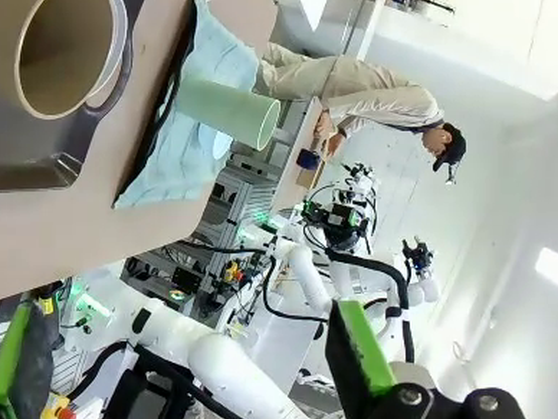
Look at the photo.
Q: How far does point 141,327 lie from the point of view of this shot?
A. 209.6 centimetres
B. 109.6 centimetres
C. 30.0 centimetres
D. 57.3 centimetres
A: B
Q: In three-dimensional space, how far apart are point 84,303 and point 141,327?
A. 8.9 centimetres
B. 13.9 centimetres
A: B
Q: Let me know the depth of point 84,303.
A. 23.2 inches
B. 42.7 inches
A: B
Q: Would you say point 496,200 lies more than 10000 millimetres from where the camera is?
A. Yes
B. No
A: B
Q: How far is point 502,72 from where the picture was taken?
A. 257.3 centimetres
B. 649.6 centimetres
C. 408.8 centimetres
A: C
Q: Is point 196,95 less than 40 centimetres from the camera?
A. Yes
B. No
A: B
